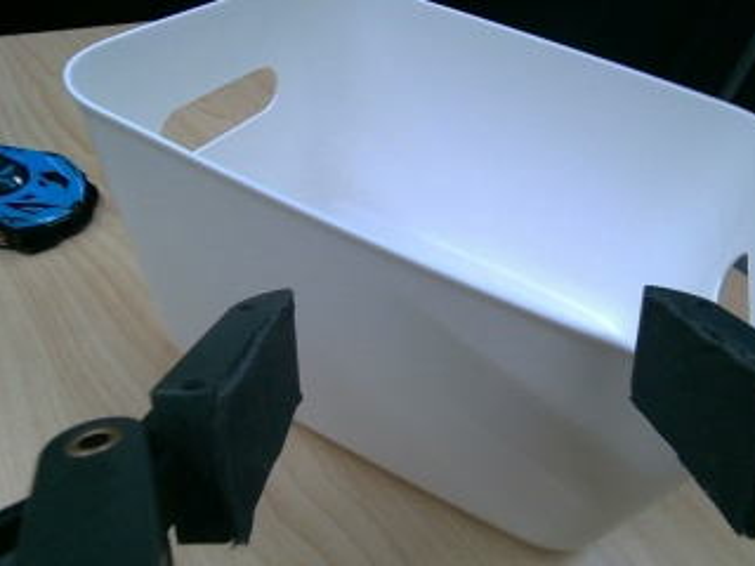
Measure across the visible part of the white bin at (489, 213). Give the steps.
True size ≈ 23.5 cm
Opposite edges: (371, 460), (518, 32)
Size in pixels = sqrt((518 - 371)^2 + (460 - 32)^2) = 453 px
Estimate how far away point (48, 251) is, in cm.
30.8
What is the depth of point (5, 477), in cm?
22.0
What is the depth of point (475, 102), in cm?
30.6
